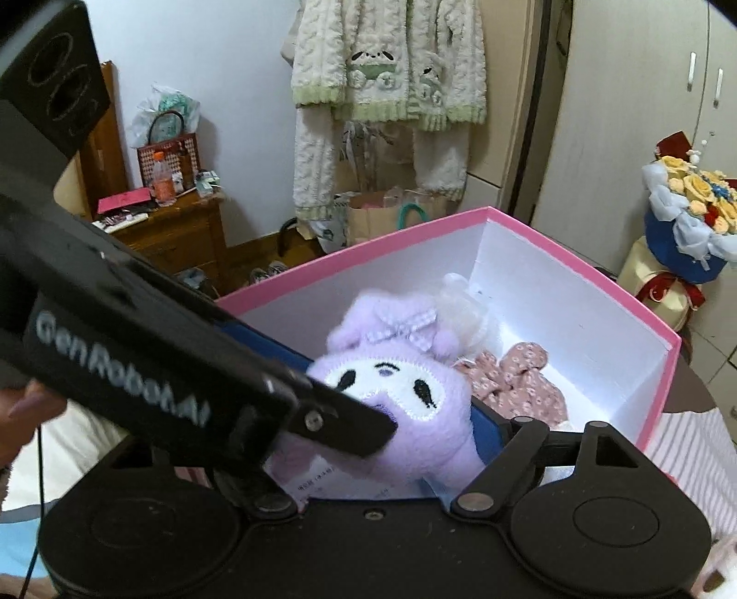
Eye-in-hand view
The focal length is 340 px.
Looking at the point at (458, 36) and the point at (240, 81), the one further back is the point at (240, 81).
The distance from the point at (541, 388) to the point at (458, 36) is 965 millimetres.
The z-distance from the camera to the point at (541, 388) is 218 millimetres.
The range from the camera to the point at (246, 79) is 1001 millimetres.
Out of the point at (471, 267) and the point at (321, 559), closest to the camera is the point at (321, 559).
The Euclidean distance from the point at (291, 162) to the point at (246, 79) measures 446 millimetres.
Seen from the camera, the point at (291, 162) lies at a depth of 1364 millimetres.
